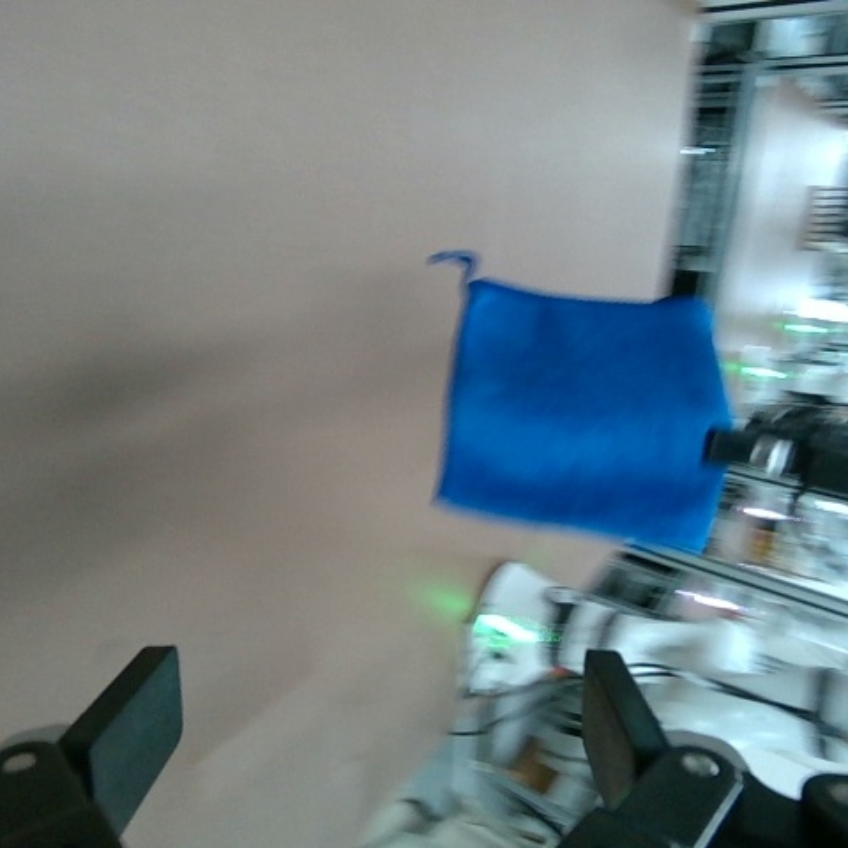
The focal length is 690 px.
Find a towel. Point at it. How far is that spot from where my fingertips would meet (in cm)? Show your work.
Where the fingertips would meet: pixel (381, 690), depth ≈ 16.4 cm
Towel: pixel (585, 405), depth ≈ 38.6 cm
Forward = object depth - fingertip depth = 38.6 - 16.4 = 22.2 cm
Right of the fingertips ≈ 10.1 cm
Down from the fingertips ≈ -7.7 cm
Total distance = √(forward² + right² + down²) = √(22.2² + 10.1² + (-7.7)²) = 25.6 cm
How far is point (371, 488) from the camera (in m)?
0.798
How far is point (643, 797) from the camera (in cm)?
9.6
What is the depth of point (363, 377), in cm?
74.0
